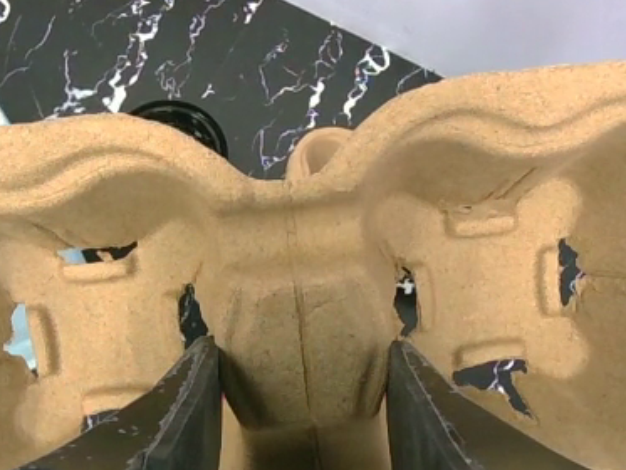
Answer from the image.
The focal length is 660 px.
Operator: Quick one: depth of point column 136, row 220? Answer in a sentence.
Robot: Point column 136, row 220 has a depth from the camera of 15.6 centimeters.
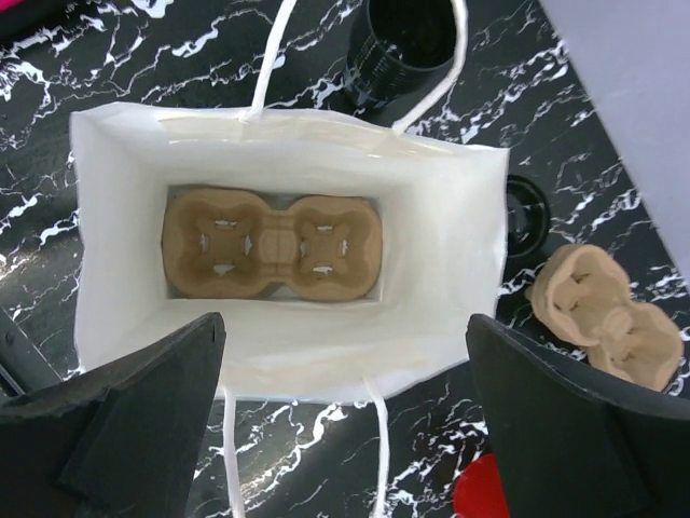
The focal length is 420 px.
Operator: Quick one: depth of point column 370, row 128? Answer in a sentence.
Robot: Point column 370, row 128 has a depth from the camera of 21.9 centimeters.
